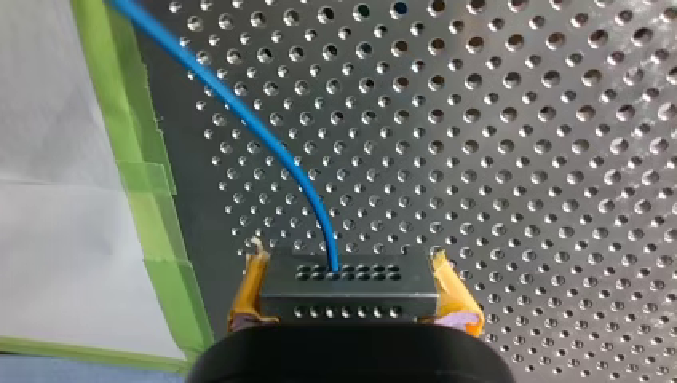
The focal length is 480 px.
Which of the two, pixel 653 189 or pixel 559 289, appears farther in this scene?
pixel 559 289

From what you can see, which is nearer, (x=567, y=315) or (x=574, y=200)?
(x=574, y=200)

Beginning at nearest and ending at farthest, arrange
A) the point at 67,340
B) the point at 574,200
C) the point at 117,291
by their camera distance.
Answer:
the point at 574,200 → the point at 117,291 → the point at 67,340

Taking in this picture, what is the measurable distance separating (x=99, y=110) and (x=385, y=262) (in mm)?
289

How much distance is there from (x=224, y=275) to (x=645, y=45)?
1.061 ft

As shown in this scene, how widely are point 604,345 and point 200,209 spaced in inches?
12.39

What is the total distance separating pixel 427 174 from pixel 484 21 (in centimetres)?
9.6

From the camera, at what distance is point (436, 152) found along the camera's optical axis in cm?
29.8

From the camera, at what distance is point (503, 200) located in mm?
308

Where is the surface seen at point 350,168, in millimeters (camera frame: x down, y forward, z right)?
(-24, 315, 7)

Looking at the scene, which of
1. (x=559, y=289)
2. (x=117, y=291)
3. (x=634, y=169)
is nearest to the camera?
(x=634, y=169)

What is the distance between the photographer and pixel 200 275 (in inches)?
15.82

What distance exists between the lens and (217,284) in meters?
0.403

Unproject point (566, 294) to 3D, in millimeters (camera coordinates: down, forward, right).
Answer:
(62, 333, 156)

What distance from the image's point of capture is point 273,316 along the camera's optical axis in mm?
114

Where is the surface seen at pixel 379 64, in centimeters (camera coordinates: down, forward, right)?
(-8.1, 27.6, 2.2)

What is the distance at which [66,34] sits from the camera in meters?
0.311

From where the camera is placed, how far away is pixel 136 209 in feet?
1.236

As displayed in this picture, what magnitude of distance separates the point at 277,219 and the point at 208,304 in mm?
122

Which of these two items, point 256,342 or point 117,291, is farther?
point 117,291

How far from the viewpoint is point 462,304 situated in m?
0.114

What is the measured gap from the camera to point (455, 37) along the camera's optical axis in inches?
10.19

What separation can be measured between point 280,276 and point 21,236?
41.9cm
